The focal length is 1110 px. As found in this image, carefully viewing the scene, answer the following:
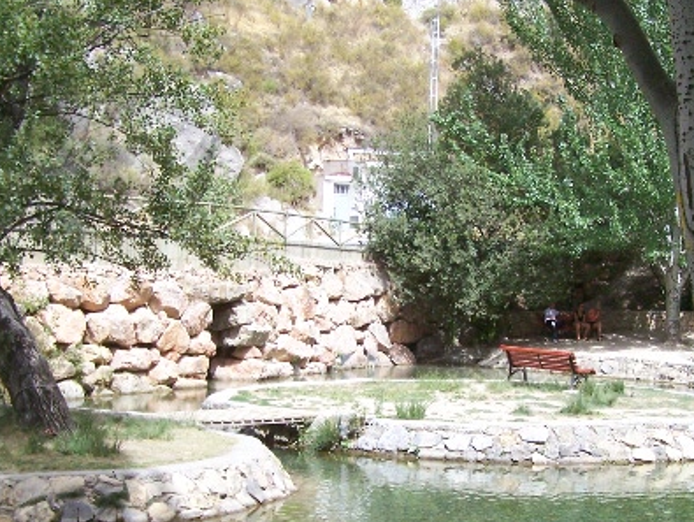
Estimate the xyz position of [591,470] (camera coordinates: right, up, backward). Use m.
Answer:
(3.10, -2.65, -13.84)

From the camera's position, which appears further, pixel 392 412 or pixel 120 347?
pixel 120 347

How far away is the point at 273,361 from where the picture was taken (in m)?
24.5

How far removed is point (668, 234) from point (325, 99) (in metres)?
20.8

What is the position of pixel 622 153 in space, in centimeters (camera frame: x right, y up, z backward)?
(621, 240, -2513)

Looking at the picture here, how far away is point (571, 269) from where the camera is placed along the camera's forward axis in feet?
93.9

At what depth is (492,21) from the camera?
5122 centimetres

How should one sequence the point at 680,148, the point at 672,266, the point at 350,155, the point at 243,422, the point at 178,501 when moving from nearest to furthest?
1. the point at 680,148
2. the point at 178,501
3. the point at 243,422
4. the point at 672,266
5. the point at 350,155

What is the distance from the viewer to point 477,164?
1082 inches

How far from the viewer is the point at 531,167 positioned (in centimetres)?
2682

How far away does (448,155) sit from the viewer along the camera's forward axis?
27596 millimetres

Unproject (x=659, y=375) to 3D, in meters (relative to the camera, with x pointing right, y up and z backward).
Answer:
(6.34, -2.31, -22.23)

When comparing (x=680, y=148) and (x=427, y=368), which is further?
(x=427, y=368)

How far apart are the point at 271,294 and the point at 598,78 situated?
9.15 meters

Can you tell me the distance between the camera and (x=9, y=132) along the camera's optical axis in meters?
12.0

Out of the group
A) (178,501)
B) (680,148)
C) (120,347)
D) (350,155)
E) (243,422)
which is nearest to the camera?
(680,148)

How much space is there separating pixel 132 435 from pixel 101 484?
6.74ft

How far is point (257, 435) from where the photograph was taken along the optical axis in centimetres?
1521

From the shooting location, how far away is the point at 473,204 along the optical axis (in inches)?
1050

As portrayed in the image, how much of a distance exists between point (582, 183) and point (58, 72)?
662 inches

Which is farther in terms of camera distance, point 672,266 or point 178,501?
point 672,266

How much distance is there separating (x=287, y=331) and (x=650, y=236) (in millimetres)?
8480

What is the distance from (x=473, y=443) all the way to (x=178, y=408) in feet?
20.3
